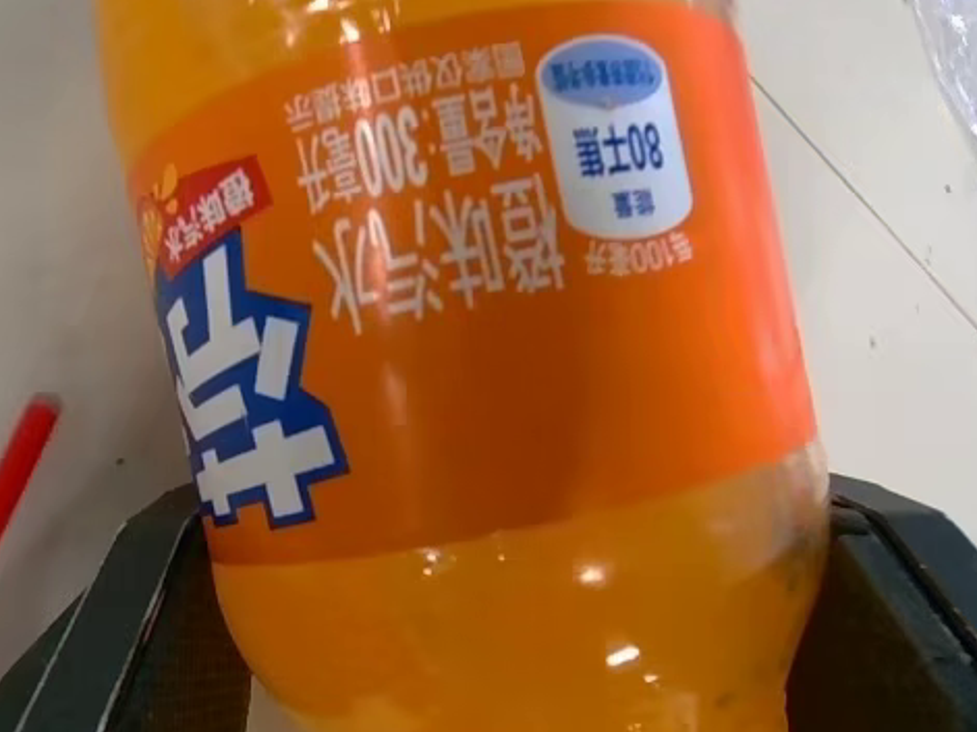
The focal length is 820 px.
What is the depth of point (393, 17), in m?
0.062
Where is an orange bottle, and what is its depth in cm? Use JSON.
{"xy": [482, 343], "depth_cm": 6.2}
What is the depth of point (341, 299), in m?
0.063
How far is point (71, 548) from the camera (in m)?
0.089
